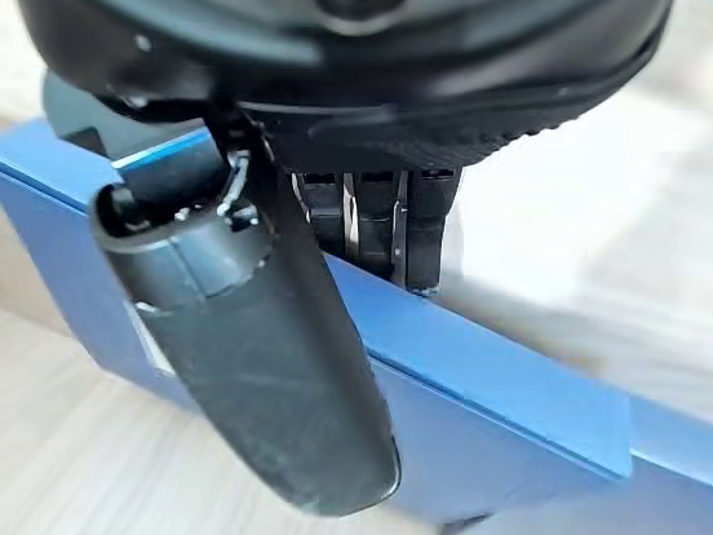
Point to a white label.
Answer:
(151, 346)

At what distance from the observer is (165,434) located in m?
0.32

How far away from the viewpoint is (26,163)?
130 millimetres

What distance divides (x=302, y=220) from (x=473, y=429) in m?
0.11

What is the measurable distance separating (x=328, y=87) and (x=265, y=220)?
1.9 centimetres

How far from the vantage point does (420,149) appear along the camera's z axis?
0.209 ft

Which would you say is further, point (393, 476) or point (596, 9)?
point (393, 476)

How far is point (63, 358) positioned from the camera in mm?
348

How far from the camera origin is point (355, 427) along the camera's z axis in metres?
0.07

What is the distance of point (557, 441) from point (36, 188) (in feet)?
0.64

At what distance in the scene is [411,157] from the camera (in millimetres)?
66

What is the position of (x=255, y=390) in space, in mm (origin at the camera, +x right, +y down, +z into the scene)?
(-16, 20, 62)

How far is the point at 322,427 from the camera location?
0.07m

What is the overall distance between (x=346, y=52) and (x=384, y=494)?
83 mm

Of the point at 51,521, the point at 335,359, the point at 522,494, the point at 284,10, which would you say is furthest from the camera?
the point at 51,521

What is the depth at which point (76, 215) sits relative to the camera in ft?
0.45

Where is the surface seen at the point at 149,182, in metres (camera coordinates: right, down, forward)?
(-0.030, -0.012, 0.056)

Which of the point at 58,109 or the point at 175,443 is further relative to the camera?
the point at 175,443
